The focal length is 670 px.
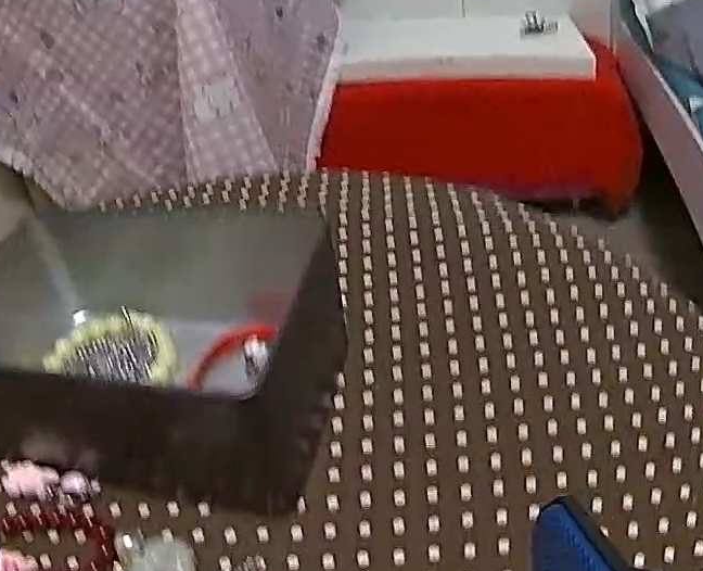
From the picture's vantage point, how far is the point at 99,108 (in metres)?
1.000

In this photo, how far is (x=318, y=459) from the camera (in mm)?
247

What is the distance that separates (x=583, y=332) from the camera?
0.933 ft

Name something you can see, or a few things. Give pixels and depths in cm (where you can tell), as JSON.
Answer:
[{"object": "metal tin", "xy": [157, 413], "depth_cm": 20.0}, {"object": "red bangle", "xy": [228, 353]}, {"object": "red bench", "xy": [483, 119], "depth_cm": 136.2}, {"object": "pale green bead bracelet", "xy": [114, 353]}]

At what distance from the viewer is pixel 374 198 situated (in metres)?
0.375

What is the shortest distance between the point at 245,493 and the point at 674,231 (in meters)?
1.465

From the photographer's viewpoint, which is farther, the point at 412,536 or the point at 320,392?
the point at 320,392

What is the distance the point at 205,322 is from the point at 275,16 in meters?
1.027

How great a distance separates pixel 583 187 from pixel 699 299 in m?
0.359

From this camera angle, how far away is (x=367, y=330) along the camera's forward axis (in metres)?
0.297

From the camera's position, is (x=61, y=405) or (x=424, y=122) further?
(x=424, y=122)

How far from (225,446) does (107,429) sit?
0.044 m

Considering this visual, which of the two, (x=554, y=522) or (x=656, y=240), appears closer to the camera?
(x=554, y=522)

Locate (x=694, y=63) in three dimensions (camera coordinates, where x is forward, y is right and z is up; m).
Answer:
(1.089, 0.651, 0.414)

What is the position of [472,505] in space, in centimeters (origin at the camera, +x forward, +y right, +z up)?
(22.5, 4.4, -7.6)

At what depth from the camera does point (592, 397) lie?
25.6 centimetres

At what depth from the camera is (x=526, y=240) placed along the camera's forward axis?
0.331 m

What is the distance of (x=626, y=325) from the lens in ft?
0.928
